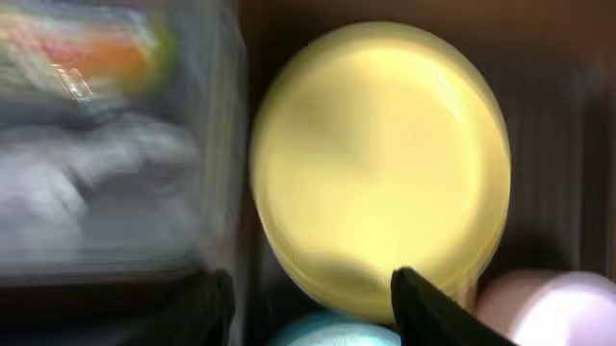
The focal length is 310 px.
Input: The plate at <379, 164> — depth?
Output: 22.3 centimetres
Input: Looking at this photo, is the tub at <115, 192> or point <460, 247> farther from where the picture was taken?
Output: point <460, 247>
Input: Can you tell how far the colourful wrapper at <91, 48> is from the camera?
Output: 18.2 centimetres
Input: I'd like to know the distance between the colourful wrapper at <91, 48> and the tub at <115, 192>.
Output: 8.6 centimetres
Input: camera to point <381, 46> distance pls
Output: 22.0 centimetres
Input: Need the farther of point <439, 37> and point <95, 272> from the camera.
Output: point <439, 37>
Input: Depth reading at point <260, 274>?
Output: 20.6 centimetres
